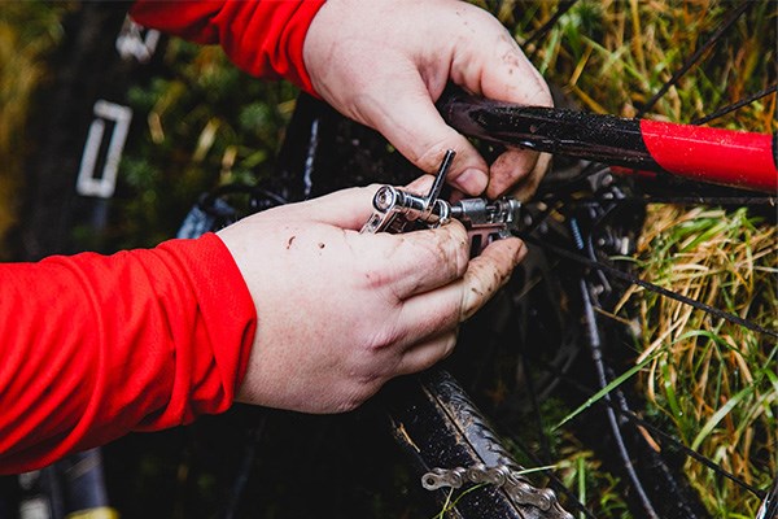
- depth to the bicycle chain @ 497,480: 67.6 cm.
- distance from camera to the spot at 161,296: 68.4 cm.
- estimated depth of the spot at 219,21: 91.8 cm.
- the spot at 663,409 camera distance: 81.9 cm.
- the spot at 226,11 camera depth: 90.6 cm.
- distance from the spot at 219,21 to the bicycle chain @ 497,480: 41.2 cm.
